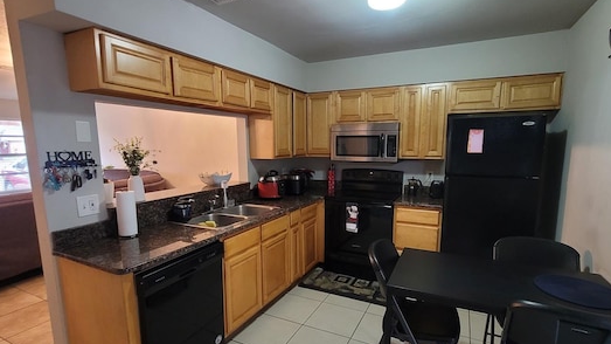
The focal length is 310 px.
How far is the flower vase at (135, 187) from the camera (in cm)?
227.5
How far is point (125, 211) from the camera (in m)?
2.020
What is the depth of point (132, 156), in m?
2.201
